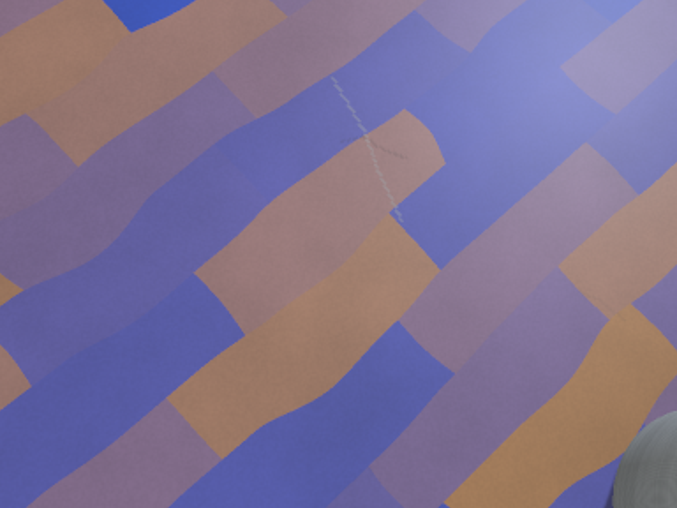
| depth at the point at x=136, y=306 (cm) | 20 |
| the point at x=501, y=433 range from camera (cm) | 19 |
| nearer the camera, the point at x=577, y=443 or the point at x=485, y=7 | point at x=577, y=443 |
| sensor-to-point at x=335, y=212 distance (cm) | 21 |
| distance between the point at x=422, y=339 and the point at x=136, y=306 (cm) | 7 |
| spatial distance the point at x=485, y=7 to the point at x=335, y=212 (cm) | 7 |
| depth of the point at x=119, y=124 (cm) | 22 |
| dist the point at x=577, y=443 to the point at x=119, y=124 (cm) | 14 |
